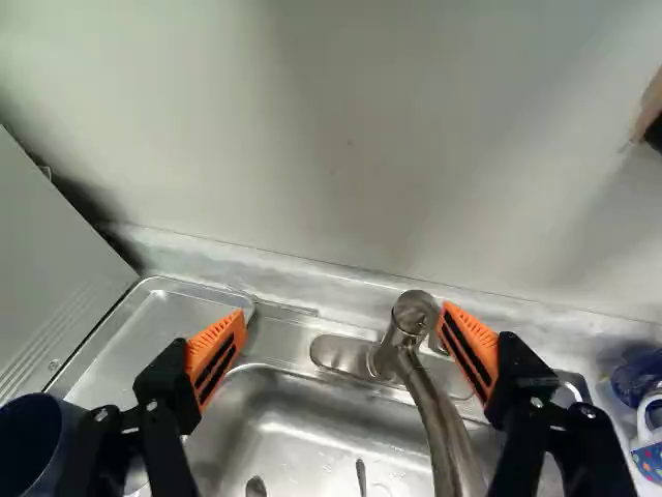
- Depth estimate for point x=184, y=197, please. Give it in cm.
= 37.6
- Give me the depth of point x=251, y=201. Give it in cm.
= 35.2
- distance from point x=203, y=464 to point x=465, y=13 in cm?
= 63.1
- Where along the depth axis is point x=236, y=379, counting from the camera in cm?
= 40.0
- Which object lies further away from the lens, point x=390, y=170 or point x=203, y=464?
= point x=203, y=464
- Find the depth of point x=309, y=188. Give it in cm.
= 31.3
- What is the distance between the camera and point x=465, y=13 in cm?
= 16.9
